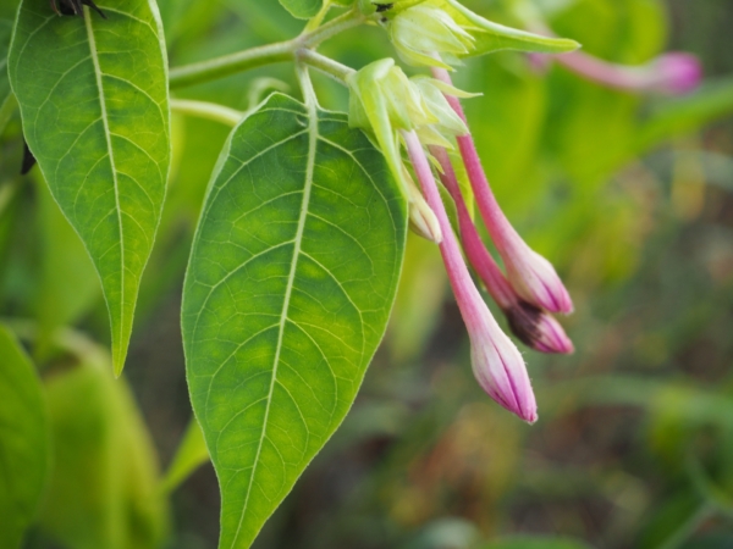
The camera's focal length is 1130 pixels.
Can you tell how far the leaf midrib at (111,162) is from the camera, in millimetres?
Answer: 122 mm
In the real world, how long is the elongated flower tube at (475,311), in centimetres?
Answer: 3.6 cm
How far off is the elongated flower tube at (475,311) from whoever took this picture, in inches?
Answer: 5.1 in
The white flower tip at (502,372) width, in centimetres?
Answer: 0.6 cm
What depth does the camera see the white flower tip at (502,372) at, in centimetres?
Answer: 12.8 cm
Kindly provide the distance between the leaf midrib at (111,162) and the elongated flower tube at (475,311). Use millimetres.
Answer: 44 mm
